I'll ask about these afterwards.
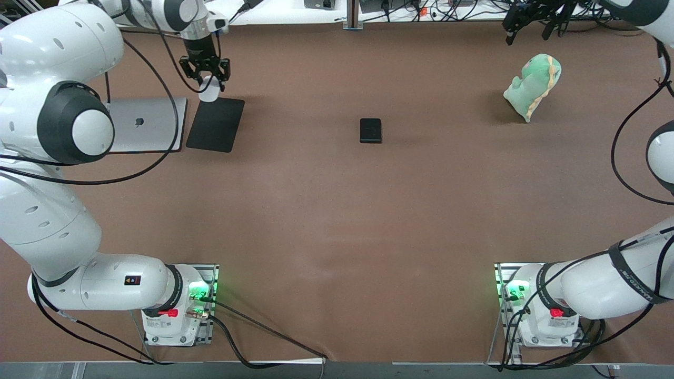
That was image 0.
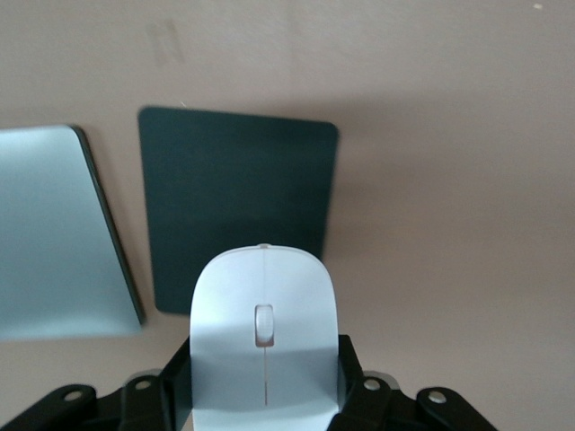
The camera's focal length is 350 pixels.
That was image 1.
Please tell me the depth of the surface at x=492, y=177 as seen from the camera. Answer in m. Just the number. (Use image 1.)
0.288
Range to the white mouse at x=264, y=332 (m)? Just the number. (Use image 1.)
0.140
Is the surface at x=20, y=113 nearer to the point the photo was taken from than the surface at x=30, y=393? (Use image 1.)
yes
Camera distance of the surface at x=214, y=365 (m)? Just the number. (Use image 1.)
0.139
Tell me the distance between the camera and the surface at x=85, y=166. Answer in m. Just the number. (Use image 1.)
0.288
